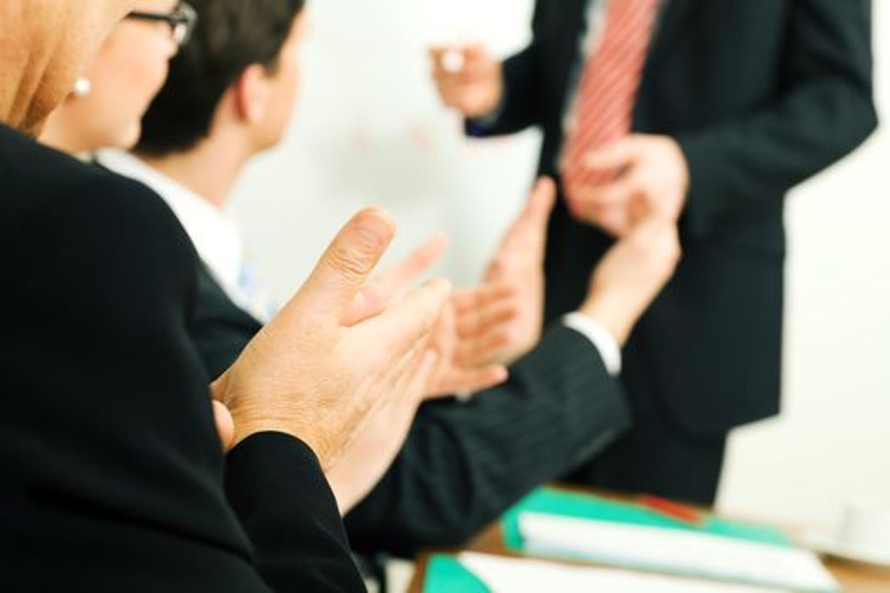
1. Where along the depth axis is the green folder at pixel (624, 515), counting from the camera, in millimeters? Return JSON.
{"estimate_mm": 1736}
